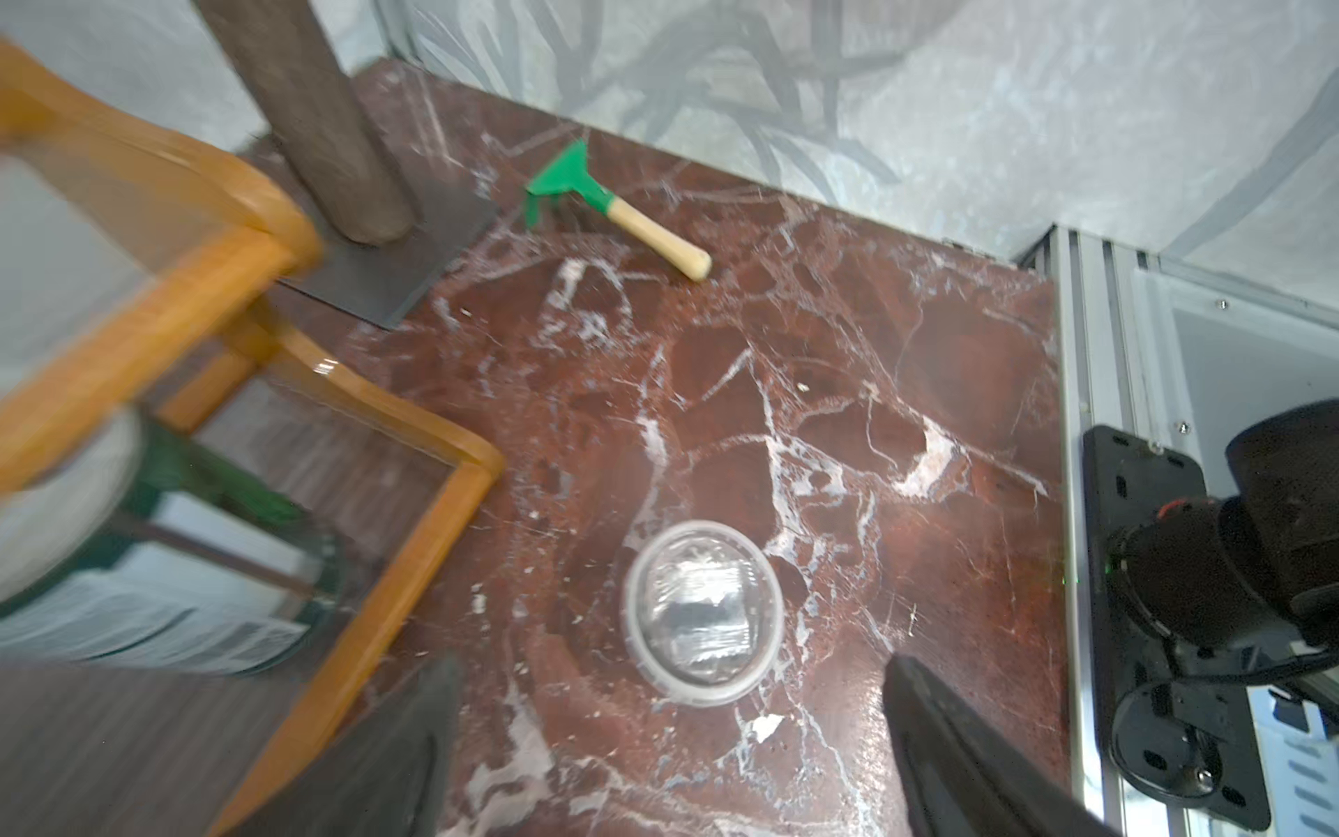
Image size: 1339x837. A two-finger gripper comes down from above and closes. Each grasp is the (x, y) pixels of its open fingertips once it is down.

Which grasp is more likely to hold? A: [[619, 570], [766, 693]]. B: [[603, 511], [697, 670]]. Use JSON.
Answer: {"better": "A", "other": "finger_hits_object"}

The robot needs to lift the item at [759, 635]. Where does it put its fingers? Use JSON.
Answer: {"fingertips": [[626, 552], [773, 691]]}

